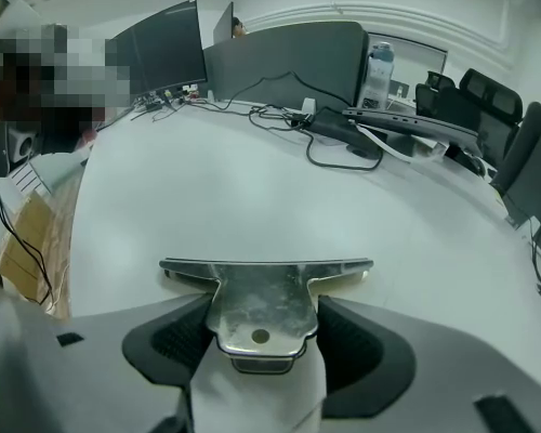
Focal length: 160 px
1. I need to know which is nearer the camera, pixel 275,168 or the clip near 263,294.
The clip near 263,294.
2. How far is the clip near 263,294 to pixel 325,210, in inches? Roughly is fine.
5 inches.
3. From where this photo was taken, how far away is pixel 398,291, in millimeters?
116 millimeters.
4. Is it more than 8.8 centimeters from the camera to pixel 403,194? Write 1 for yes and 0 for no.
1
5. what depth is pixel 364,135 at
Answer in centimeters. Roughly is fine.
28 centimeters.
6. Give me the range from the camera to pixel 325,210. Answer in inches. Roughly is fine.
7 inches.
